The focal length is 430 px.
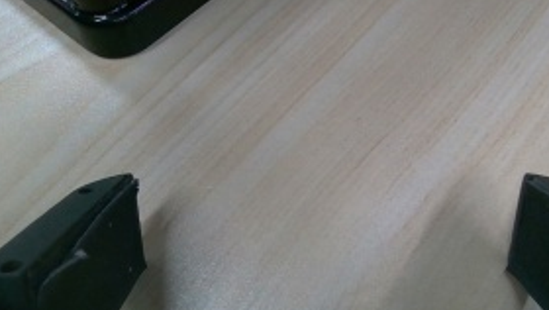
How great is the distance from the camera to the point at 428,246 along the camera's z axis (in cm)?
10.3

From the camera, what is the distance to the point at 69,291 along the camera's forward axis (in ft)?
0.210

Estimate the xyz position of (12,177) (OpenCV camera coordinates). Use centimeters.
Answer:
(-6.9, 0.6, 11.3)

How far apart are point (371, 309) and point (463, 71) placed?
0.078 metres

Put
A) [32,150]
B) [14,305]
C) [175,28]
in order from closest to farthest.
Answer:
[14,305], [32,150], [175,28]

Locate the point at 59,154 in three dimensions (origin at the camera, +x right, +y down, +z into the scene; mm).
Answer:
(-58, 0, 116)

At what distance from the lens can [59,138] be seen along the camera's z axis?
119 millimetres

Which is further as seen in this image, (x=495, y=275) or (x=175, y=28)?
(x=175, y=28)

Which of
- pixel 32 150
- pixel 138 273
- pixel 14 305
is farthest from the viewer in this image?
pixel 32 150

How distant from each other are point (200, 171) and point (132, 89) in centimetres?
3.5

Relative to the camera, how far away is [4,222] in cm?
10.7

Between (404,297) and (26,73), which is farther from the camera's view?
(26,73)

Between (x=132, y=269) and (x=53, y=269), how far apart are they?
1.10 inches

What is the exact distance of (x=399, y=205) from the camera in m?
0.109

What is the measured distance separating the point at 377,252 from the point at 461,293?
0.070 feet

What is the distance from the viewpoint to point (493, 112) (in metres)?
0.122

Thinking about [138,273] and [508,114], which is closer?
[138,273]

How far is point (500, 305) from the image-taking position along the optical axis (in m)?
0.096

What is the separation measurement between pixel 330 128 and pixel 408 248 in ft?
0.127

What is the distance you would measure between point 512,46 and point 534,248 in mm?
80

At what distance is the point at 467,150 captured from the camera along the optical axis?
116 mm

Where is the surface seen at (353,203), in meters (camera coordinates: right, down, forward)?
(0.020, 0.012, 0.109)

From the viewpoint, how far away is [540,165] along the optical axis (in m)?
0.114
